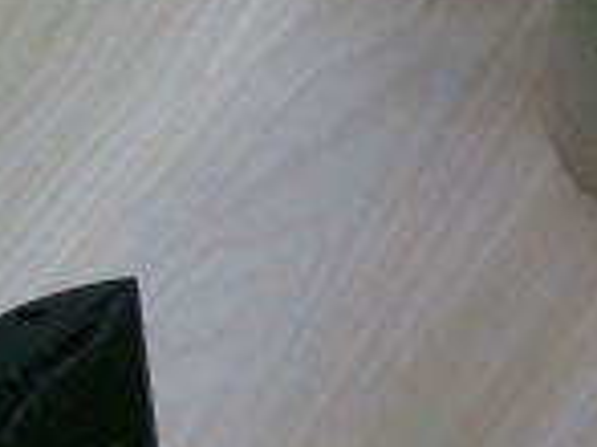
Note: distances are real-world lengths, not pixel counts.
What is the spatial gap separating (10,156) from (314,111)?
9.7cm

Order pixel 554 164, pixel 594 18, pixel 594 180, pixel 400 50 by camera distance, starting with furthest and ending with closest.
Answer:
pixel 400 50 → pixel 554 164 → pixel 594 180 → pixel 594 18

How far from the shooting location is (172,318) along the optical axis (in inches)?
10.90

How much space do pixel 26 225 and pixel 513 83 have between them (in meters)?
0.16

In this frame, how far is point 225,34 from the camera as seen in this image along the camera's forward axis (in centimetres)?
29.4

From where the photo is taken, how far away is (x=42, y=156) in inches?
11.81

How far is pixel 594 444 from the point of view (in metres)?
0.24

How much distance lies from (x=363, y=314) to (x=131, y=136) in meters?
0.09

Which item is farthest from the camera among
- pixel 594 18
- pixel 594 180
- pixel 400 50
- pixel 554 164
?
pixel 400 50

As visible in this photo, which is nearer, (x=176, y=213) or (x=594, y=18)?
(x=594, y=18)

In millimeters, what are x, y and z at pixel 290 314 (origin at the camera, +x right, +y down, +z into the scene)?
(-1, 27, 268)

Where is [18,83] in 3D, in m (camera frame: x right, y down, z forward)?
(-0.086, -0.044, 0.308)

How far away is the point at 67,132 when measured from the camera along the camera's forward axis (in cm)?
30.0

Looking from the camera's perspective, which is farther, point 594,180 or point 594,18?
point 594,180

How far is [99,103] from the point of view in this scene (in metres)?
0.30

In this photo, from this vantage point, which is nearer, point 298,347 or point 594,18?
point 594,18

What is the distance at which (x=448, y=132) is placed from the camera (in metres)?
0.27

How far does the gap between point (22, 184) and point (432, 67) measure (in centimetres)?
13.2

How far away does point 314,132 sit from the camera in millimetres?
279

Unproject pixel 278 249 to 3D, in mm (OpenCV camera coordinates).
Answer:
(-5, 8, 273)

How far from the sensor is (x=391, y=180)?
0.884ft

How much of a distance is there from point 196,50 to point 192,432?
119 millimetres

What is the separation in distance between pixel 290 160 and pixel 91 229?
2.53 inches
